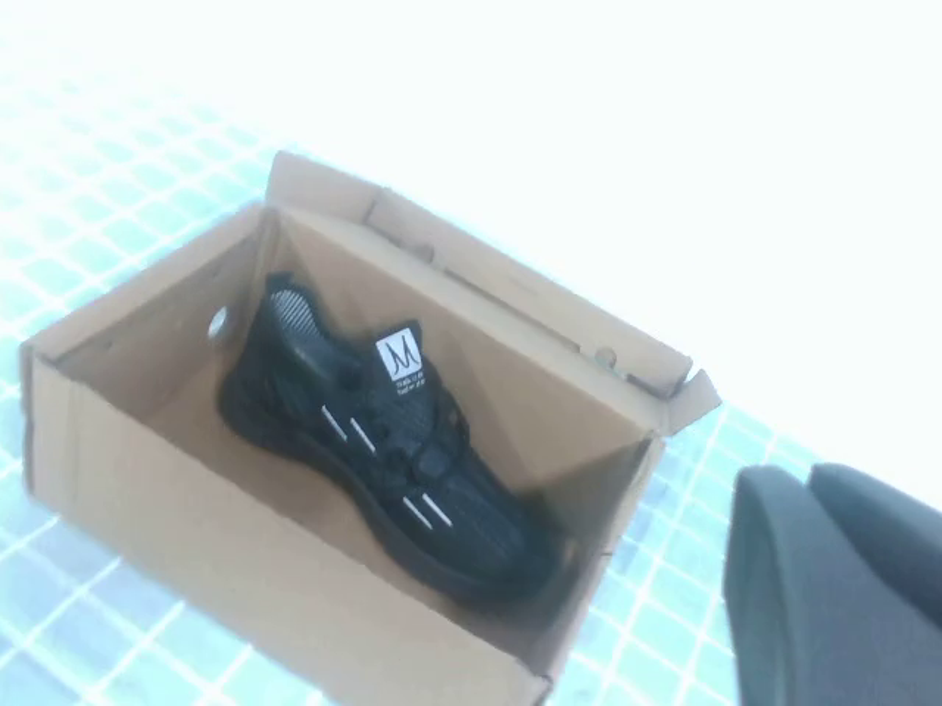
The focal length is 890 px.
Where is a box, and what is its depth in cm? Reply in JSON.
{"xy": [178, 493], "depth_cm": 46.4}
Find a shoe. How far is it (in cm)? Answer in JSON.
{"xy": [386, 443], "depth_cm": 57.6}
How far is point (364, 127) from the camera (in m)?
0.830
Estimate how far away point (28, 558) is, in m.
0.529
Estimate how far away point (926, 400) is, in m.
0.728
